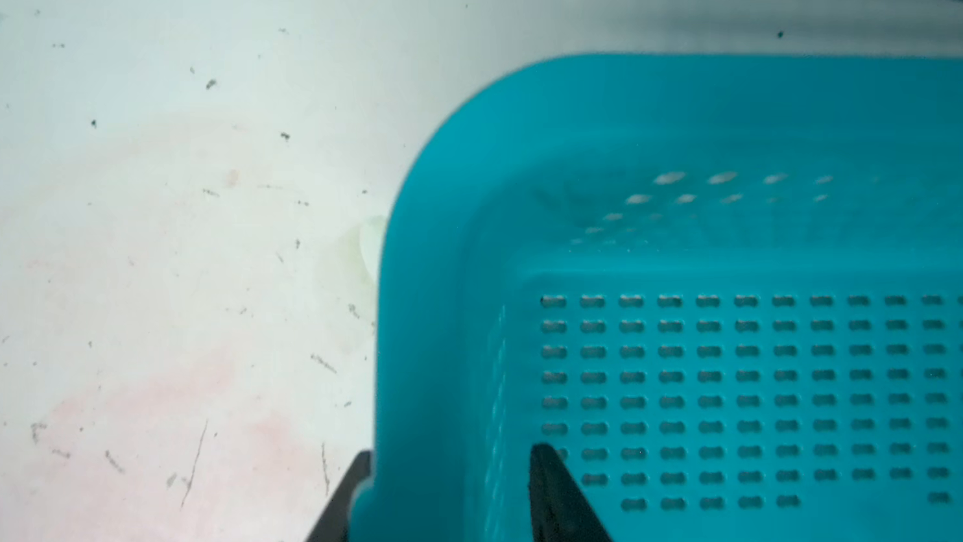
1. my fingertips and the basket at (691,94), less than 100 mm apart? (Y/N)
Y
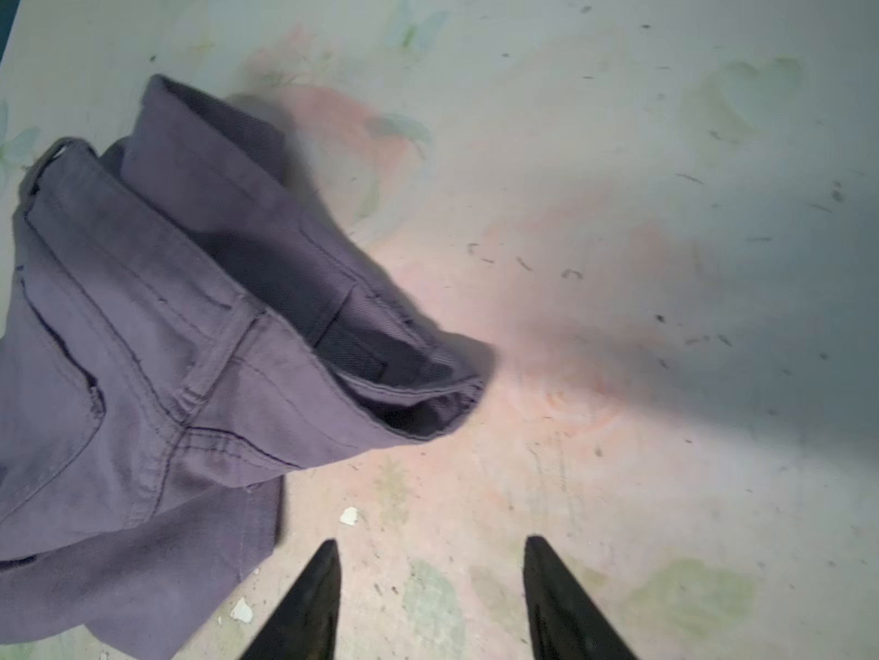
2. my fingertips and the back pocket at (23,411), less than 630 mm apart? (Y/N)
Y
